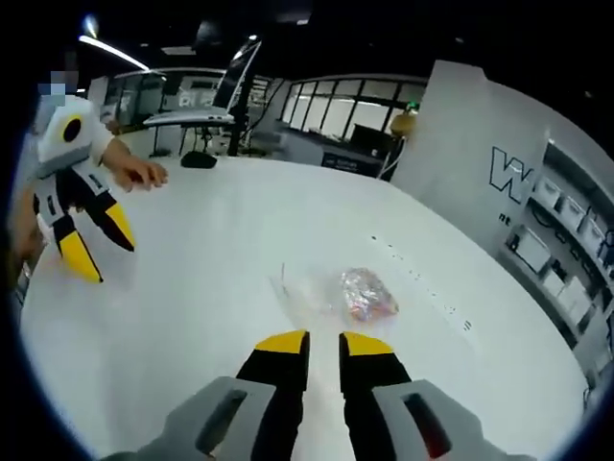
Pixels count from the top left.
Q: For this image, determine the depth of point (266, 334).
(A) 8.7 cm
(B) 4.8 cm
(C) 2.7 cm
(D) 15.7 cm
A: D
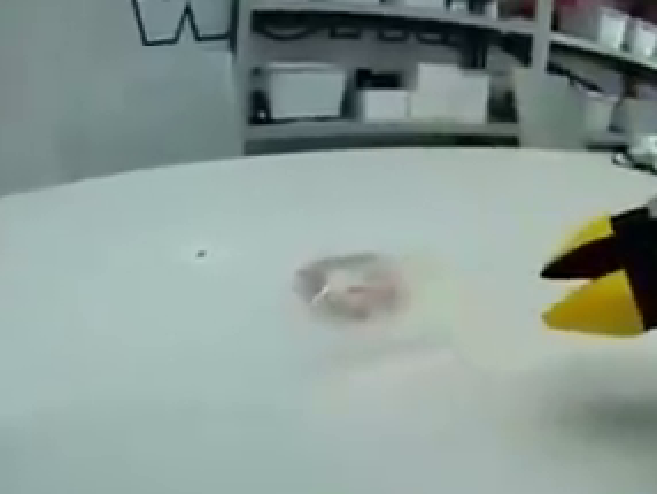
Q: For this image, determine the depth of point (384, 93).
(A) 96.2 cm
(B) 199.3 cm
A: B
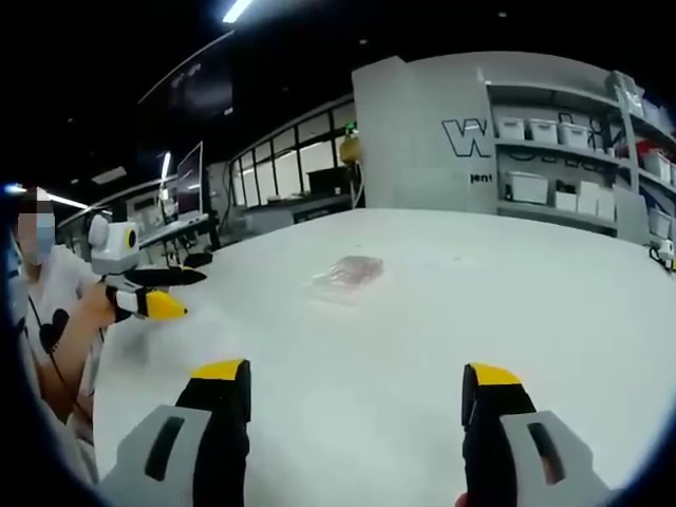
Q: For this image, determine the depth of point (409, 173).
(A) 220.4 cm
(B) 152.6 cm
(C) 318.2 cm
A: A
